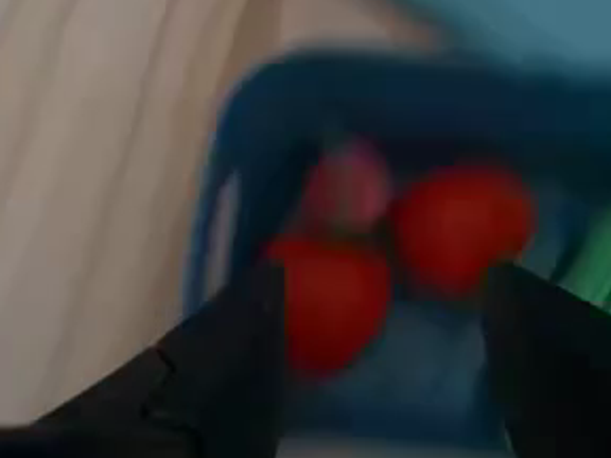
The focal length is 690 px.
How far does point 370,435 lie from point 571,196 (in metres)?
0.102

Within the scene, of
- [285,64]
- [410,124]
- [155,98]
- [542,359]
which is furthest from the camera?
[155,98]

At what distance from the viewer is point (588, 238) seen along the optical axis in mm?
199

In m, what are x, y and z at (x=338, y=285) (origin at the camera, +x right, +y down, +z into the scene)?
(0.009, 0.015, 0.195)

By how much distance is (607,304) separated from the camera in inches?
7.40

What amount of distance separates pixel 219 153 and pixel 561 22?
141 mm

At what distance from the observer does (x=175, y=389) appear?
0.067 meters

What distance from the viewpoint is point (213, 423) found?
0.211 feet

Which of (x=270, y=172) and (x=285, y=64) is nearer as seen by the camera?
(x=285, y=64)

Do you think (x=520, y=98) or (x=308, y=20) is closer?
(x=520, y=98)

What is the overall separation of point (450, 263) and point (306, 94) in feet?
0.214

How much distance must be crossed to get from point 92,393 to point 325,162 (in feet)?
0.532

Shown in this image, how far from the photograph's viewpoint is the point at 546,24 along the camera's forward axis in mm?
242

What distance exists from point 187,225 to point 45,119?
6.7cm

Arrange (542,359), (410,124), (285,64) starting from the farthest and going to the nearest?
(410,124)
(285,64)
(542,359)

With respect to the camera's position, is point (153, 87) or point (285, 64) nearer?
point (285, 64)

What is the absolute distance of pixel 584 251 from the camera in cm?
19.7

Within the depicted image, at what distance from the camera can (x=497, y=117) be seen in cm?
20.5

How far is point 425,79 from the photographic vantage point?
0.631ft

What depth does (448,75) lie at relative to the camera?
0.621ft

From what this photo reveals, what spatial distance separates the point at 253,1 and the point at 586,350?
0.720 ft

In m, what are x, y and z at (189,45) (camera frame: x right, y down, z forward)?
(-0.043, -0.069, 0.256)

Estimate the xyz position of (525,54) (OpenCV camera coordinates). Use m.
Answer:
(0.078, -0.062, 0.238)
